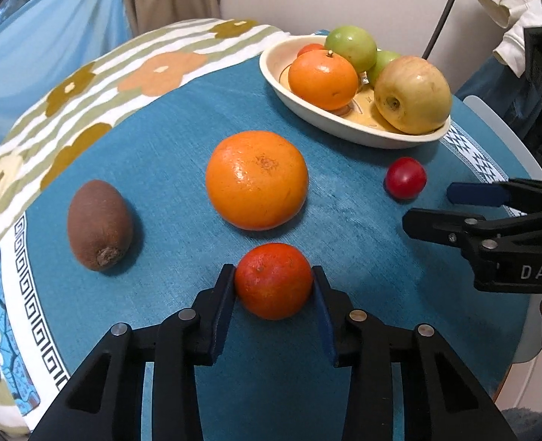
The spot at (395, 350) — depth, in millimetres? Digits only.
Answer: 63
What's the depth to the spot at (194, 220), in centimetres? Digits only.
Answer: 14.4
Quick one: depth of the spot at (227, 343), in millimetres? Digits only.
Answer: 112
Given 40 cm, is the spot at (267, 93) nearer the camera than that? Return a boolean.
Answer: True
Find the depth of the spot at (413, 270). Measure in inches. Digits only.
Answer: 5.2
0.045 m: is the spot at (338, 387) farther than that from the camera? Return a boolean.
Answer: True
